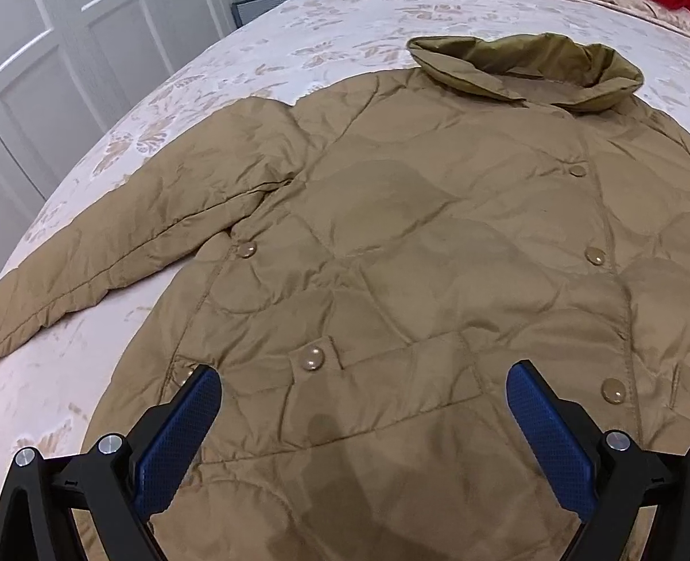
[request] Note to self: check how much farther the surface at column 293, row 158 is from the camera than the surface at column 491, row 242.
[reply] 9.1 cm
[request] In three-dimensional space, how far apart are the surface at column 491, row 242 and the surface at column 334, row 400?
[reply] 11.9 cm
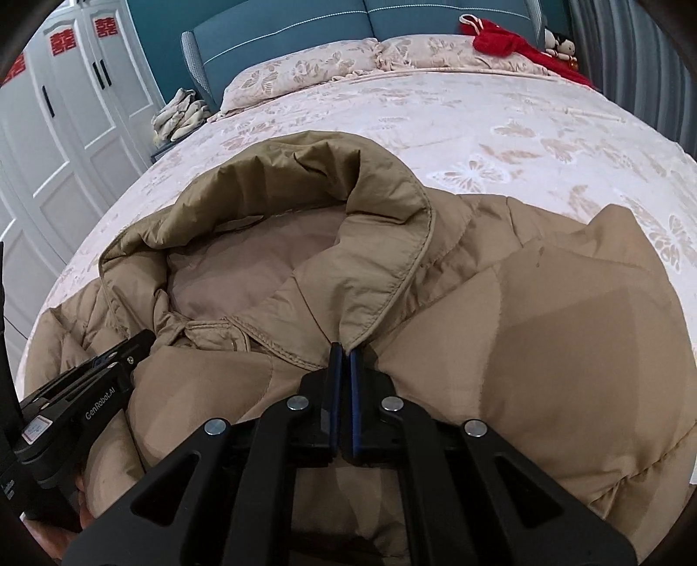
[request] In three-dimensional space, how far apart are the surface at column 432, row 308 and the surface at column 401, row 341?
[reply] 1.9 cm
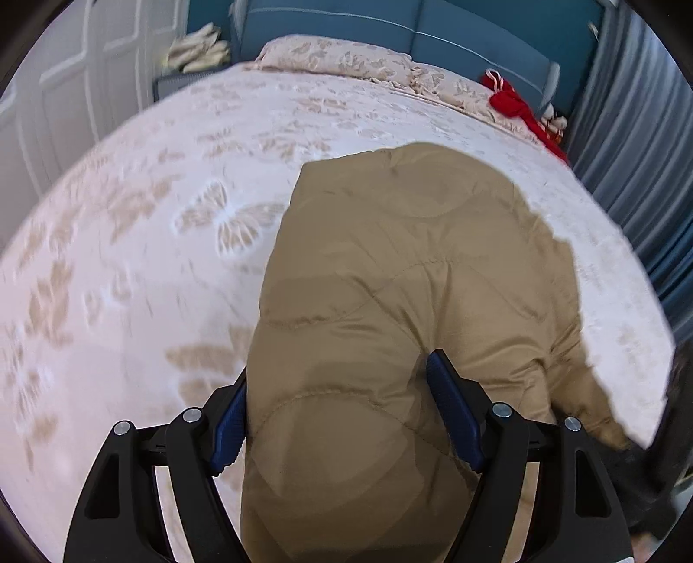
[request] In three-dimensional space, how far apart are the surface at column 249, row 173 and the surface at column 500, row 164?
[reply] 60.5 cm
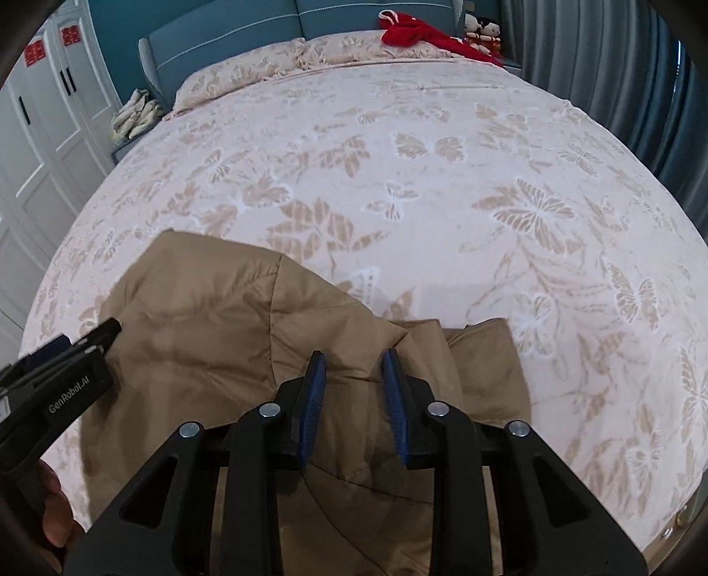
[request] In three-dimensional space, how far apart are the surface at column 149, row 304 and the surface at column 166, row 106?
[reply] 182.9 cm
